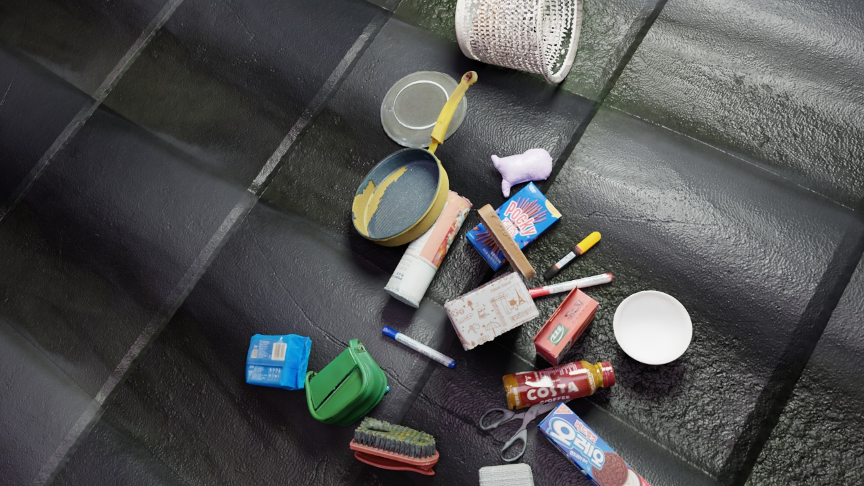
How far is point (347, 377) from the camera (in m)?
1.03
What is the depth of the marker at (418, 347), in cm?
109.5
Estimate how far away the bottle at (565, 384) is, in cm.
100.4
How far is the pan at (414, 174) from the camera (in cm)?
113.2
